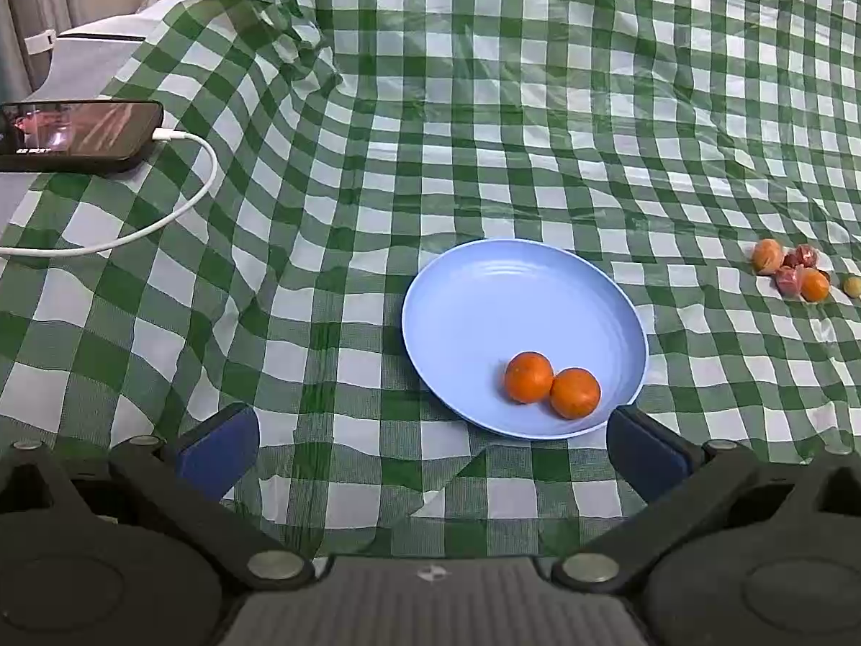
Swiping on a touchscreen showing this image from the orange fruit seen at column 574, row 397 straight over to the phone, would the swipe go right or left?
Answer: left
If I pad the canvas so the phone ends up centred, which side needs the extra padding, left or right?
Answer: left
